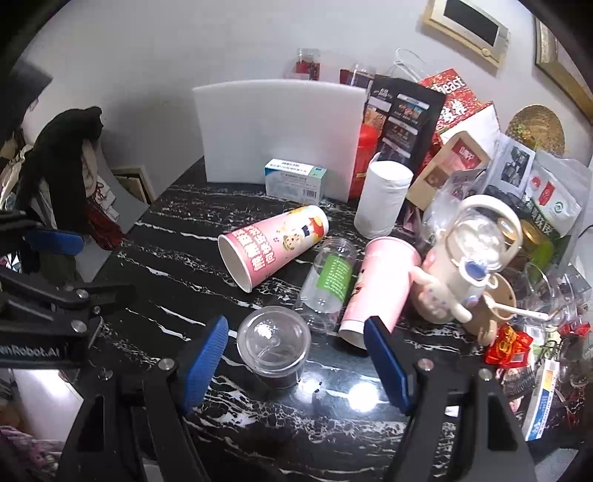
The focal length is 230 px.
Prompt: Can you estimate how wide the small blue-white box @ x=294, y=182 actually is? Measure in centimeters.
Response: Approx. 8.3 cm

Prompt: Depth-wise, which is further back, the white roll @ x=383, y=200 or the black marble table @ x=333, y=426?
Response: The white roll

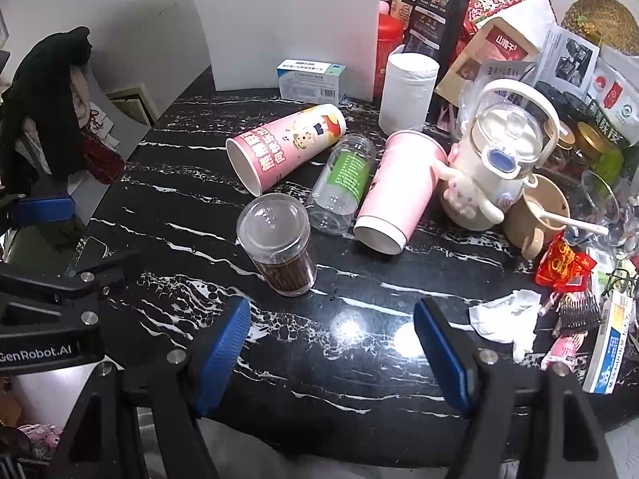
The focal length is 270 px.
Prompt: Can you estimate how wide the pink printed paper cup @ x=284, y=150 actually is? Measure in centimeters.
Response: Approx. 7.1 cm

